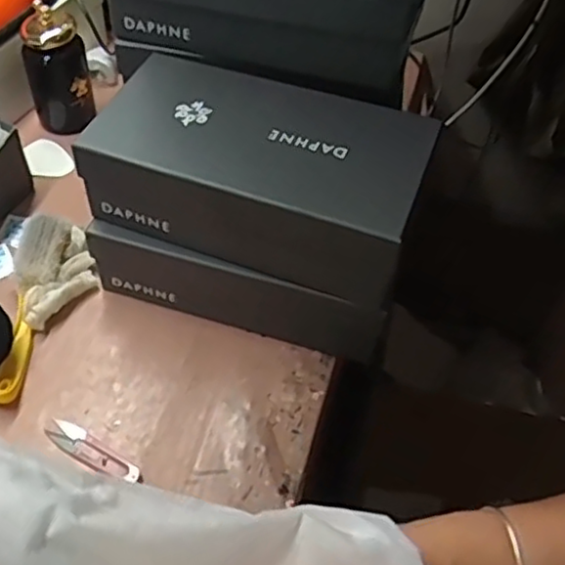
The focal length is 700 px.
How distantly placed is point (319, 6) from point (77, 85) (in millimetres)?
375

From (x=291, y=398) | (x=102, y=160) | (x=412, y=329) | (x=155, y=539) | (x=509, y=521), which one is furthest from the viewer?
(x=412, y=329)

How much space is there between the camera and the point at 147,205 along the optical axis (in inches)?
25.01

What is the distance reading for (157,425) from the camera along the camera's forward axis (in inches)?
25.82

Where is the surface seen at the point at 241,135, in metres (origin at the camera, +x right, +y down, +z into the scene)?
(-0.037, -0.133, 0.624)

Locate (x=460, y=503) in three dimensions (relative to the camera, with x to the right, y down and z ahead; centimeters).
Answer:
(28.5, 35.6, 118.3)

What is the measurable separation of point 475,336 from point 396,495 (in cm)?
38.9

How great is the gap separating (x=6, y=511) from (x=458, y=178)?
0.939 metres

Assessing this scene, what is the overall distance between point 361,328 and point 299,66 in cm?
25.9

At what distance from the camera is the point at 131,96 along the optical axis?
2.100ft

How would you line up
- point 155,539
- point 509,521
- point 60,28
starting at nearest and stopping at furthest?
point 155,539 → point 509,521 → point 60,28

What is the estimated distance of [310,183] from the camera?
0.584m

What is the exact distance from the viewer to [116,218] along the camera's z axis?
663mm

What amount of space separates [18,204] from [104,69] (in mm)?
252

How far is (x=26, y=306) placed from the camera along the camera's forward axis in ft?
2.310

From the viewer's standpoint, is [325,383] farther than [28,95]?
No

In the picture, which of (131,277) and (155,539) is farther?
(131,277)

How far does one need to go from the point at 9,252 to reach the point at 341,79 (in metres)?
0.414

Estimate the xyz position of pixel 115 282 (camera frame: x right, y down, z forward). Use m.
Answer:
(-0.177, 0.001, 0.729)

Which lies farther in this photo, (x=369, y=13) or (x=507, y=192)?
(x=507, y=192)

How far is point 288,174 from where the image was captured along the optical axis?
0.591m

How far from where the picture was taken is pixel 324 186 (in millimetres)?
583

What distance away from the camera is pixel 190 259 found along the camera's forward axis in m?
0.662
